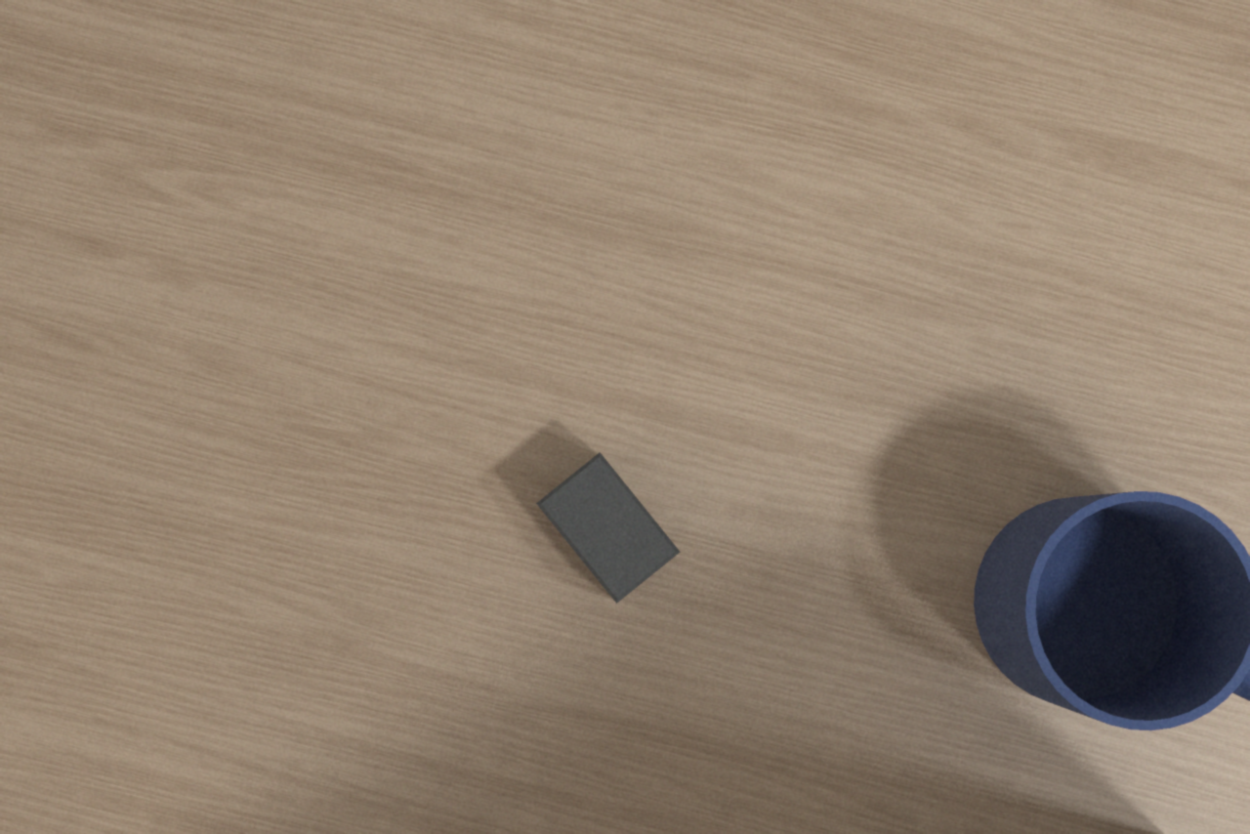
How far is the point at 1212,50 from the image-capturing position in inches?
28.90

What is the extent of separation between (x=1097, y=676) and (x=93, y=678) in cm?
34.5

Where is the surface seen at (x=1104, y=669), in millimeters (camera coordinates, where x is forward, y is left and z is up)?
(717, -165, -87)

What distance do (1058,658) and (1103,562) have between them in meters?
0.036

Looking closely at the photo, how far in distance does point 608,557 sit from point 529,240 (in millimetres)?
118

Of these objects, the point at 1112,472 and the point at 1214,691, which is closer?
the point at 1214,691

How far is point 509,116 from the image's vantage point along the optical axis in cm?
73.0

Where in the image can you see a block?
(607, 527)

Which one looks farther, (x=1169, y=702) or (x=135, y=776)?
(x=135, y=776)

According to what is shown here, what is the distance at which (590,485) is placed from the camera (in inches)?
27.18

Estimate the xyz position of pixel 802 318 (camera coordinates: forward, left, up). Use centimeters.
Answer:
(72.7, -6.2, 3.4)

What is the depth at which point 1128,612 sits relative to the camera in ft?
2.356

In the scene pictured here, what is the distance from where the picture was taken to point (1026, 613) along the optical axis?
24.90 inches

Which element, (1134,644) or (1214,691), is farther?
(1134,644)

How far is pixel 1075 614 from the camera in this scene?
0.718 meters

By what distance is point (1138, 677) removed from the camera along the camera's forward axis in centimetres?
71.7

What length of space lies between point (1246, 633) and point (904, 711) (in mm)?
129

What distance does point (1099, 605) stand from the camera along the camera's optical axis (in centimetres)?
71.8
